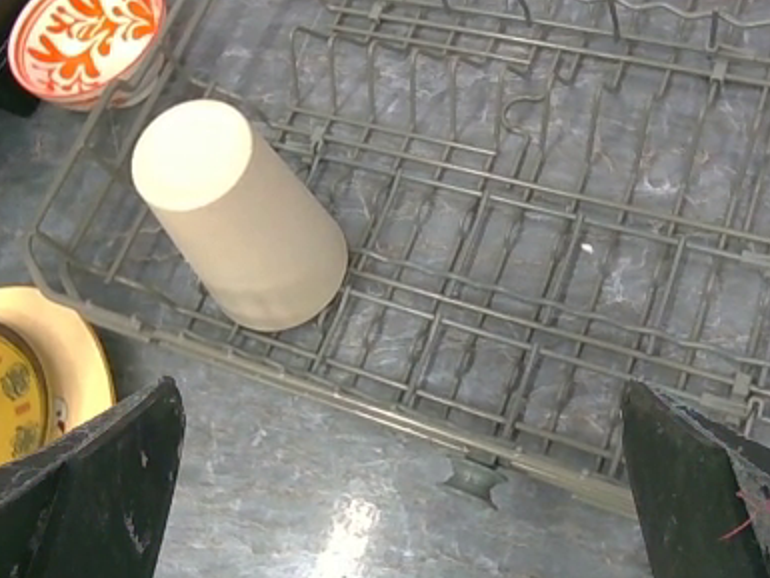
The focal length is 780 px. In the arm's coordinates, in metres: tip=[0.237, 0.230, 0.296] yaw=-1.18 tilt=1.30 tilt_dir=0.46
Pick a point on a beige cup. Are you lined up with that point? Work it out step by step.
Beige cup: at (261, 243)
Where the gripper would land if lowered straight down: (525, 557)
Gap right in the picture ≈ -0.113 m
Gap up in the picture ≈ 0.142 m
Picture right, in the arm's axes = (cos(yaw), sin(yaw)) = (cos(-1.18), sin(-1.18)) = (0.381, -0.925)
Picture up, in the arm's axes = (-sin(yaw), cos(yaw)) = (0.925, 0.381)
Move = gap right × picture right + gap up × picture up = -0.113 × (0.381, -0.925) + 0.142 × (0.925, 0.381) = (0.088, 0.159) m
Goal = tip + move = (0.237, 0.230) + (0.088, 0.159) = (0.325, 0.389) m
Distance to move = √(0.088² + 0.159²) = 0.182 m
Lined up (within 0.02 m)? 0.182 ≥ 0.02, so no
